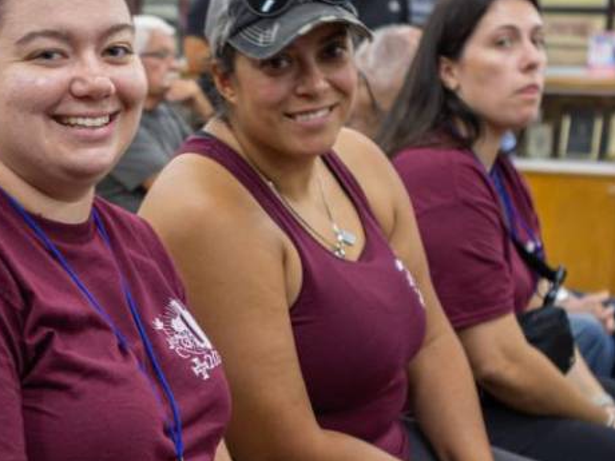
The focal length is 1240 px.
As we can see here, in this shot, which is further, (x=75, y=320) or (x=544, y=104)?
(x=544, y=104)

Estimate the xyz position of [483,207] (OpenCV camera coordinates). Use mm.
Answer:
(315, -41, 2371)

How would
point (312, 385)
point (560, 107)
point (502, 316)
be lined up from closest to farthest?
point (312, 385)
point (502, 316)
point (560, 107)

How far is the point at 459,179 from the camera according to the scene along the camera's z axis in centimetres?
238

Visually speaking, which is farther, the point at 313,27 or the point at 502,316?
the point at 502,316

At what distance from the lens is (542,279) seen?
2.67 m

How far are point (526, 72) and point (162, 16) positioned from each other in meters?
5.24

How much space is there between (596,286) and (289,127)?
199 inches

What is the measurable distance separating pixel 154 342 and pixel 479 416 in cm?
86

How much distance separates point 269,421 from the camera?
1.70 meters

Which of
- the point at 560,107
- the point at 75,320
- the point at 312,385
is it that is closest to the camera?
the point at 75,320

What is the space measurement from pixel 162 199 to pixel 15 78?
0.41 meters

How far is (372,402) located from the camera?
74.7 inches

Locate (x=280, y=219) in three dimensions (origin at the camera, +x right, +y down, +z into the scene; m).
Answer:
(-0.04, -0.02, 1.80)

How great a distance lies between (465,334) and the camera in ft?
7.72

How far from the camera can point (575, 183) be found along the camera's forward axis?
21.7 feet

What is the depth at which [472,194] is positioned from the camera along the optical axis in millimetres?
2372

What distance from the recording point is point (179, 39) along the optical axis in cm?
780

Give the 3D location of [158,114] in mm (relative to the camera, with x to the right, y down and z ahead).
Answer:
(-409, -320, 3401)

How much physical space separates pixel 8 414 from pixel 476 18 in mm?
1556

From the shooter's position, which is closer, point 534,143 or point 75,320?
point 75,320

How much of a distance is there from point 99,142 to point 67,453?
1.19ft

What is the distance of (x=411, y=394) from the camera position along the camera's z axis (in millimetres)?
2177
